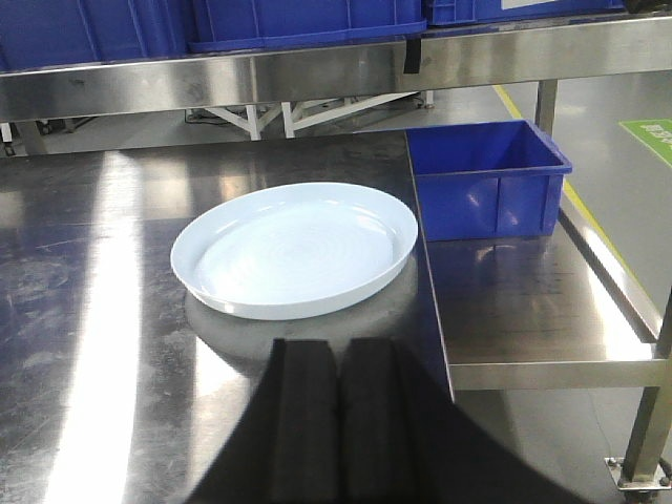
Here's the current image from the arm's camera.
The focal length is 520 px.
1. Is the spot at pixel (63, 291) or the blue bin at (489, 173) the nearer one? Tell me briefly.
That would be the spot at pixel (63, 291).
2. Estimate the camera's range to the spot at pixel (400, 273). (in centimeters) Tell me briefly.
36.3 centimeters or so.
3. How far does the camera sit from the spot at pixel (129, 324) (centimeters)? Tell me briefly.
Depth: 34.2 centimeters.
4. I'd like to know how much farther the spot at pixel (614, 174) is than the spot at pixel (415, 22) from where the camera is. (in centimeters) Tell me briefly.
Roughly 137.2 centimeters farther from the camera.
5. Which of these two is further from the camera: the spot at pixel (380, 149), the spot at pixel (316, 335)? Tell me briefly.
The spot at pixel (380, 149) is the farther one.
